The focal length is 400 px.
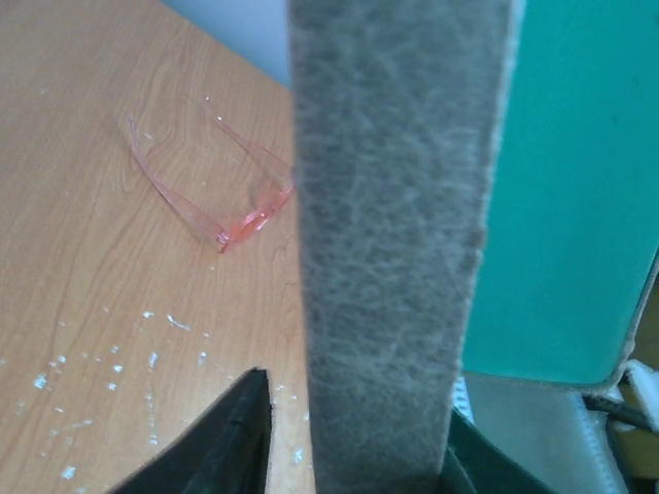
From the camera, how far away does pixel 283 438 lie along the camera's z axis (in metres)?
0.325

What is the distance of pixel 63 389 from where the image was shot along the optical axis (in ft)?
0.809

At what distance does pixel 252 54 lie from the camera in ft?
2.026

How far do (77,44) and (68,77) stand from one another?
51mm

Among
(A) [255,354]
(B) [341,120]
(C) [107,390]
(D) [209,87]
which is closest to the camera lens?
(B) [341,120]

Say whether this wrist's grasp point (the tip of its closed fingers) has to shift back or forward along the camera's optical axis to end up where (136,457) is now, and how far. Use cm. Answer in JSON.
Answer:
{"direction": "forward", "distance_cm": 15.8}

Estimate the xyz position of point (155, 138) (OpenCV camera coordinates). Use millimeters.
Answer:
(-168, -109, 397)

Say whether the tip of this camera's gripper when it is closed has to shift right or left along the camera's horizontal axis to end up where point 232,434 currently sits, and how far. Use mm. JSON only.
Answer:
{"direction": "left", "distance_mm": 18}

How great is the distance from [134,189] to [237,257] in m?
0.109

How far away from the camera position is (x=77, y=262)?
0.950 feet

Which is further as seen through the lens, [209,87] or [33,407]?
[209,87]

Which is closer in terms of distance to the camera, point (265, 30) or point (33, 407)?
point (33, 407)

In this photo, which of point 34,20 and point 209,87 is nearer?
point 34,20

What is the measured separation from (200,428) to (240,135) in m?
0.459

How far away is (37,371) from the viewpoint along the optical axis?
0.796ft

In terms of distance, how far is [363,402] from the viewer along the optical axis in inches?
2.44

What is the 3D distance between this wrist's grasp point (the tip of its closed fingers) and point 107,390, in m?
0.228

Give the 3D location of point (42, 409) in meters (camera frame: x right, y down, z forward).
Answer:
(-0.168, 0.095, 0.236)

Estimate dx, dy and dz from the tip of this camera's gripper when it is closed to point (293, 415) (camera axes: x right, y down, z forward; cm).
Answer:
(-2.9, 10.7, 24.7)

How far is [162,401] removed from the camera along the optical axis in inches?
11.02

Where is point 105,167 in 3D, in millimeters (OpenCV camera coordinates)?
(-189, -70, 343)

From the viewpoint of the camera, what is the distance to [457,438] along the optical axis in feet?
0.205

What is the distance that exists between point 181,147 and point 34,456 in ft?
0.955

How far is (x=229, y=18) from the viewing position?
578 millimetres

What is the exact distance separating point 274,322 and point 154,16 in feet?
1.334

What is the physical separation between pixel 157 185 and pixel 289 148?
21.4cm

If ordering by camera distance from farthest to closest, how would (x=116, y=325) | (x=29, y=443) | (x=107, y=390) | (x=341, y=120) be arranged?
1. (x=116, y=325)
2. (x=107, y=390)
3. (x=29, y=443)
4. (x=341, y=120)
